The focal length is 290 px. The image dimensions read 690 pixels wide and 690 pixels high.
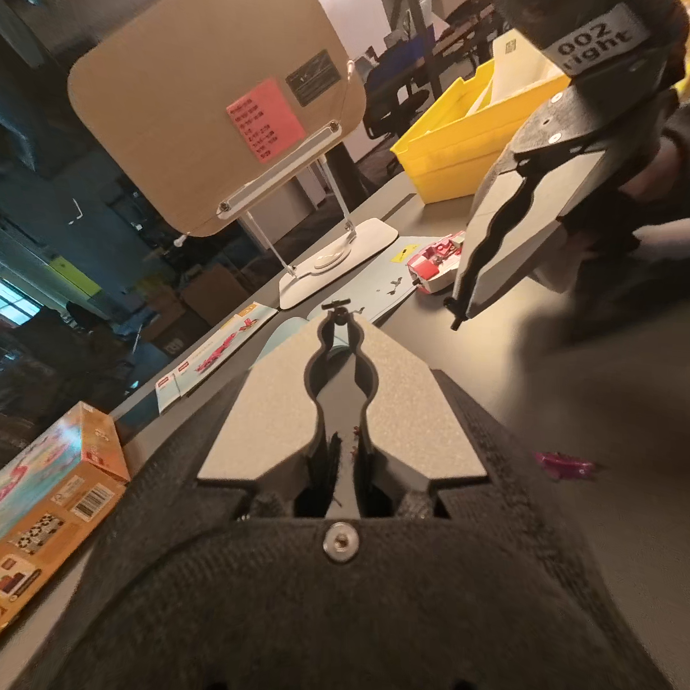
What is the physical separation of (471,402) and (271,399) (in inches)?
2.29

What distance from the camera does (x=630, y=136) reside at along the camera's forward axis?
141 mm

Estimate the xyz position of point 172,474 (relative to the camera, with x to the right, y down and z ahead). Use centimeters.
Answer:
(-3.8, 2.9, 6.4)

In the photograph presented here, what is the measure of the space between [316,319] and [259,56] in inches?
18.37

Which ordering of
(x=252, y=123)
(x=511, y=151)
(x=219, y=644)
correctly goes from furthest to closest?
(x=252, y=123) > (x=511, y=151) > (x=219, y=644)

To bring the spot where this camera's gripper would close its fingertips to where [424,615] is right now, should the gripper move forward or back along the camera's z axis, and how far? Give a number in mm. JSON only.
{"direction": "back", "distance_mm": 110}

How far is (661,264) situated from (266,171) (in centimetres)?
44.1

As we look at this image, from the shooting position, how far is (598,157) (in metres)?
0.148

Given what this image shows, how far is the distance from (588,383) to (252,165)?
0.459 metres

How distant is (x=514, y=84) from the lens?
14.81 inches

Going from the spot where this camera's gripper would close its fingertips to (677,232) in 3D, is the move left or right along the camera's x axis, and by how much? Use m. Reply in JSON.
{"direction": "right", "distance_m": 0.243}

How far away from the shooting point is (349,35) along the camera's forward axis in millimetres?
4050

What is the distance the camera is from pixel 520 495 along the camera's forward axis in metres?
0.061

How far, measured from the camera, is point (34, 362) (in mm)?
3449

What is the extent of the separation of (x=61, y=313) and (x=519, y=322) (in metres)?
5.731

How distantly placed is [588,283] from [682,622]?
0.198m

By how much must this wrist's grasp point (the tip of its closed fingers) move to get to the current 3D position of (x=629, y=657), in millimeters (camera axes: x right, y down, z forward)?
(41, 60, -111)

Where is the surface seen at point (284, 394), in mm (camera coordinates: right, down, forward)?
(-18, 15, 86)

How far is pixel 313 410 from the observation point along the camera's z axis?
8.1 centimetres

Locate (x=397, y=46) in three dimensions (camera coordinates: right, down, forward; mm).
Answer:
(314, -1790, 1738)

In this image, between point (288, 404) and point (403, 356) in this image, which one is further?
point (403, 356)

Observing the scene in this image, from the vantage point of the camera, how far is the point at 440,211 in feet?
1.440

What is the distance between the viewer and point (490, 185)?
0.203 meters

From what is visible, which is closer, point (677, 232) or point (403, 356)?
point (403, 356)

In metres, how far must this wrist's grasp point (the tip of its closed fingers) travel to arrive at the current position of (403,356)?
0.057

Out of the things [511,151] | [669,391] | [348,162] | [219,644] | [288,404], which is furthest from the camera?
[348,162]

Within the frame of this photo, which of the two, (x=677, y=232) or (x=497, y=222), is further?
(x=677, y=232)
